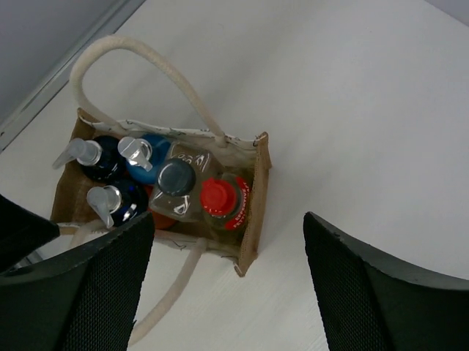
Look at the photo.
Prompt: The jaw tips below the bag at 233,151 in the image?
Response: yes

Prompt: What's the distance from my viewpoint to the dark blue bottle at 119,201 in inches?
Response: 11.2 inches

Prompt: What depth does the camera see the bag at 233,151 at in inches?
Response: 12.2 inches

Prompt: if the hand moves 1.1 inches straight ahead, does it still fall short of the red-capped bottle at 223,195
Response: yes

